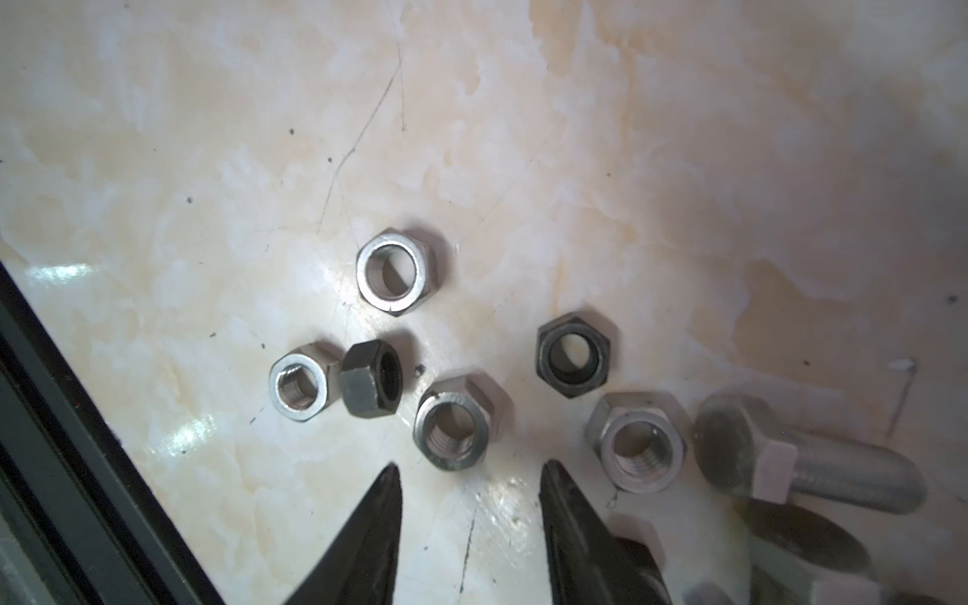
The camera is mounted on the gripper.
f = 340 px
Which direction, right or left as seen by the camera, moves the silver bolt seen at 761,461 horizontally farther from the hex nut seen at 371,374?
right
Which side edge of the image is the silver bolt seen at 761,461 not close to, left or right?
left
